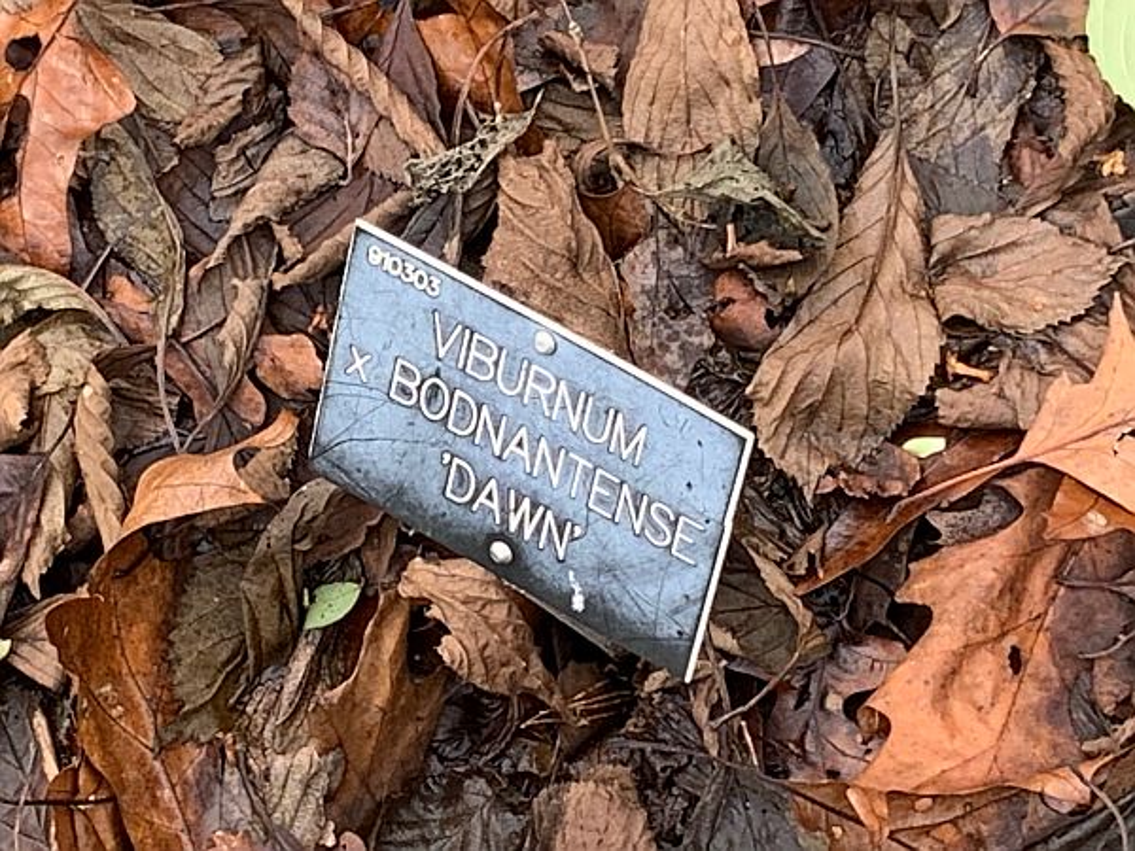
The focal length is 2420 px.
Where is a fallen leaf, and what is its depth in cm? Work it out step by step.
Position in the image: (852, 335)
Edge pixels: (803, 486), (897, 135)
Size in the image = √((897 − 803)² + (486 − 135)²) = 363 px
True size ≈ 7.4 cm
Distance from the camera = focal length × true size / size in the image = 2420 × 7.4 / 363 = 49.3 cm
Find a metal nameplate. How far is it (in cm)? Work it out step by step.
Position in the image: (528, 449)
Edge pixels: (339, 309), (714, 589)
Size in the image = √((714 − 339)² + (589 − 309)²) = 468 px
True size ≈ 9.3 cm
Distance from the camera = focal length × true size / size in the image = 2420 × 9.3 / 468 = 48.1 cm
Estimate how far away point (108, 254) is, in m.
0.541
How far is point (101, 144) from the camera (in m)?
0.544
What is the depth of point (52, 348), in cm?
53.3
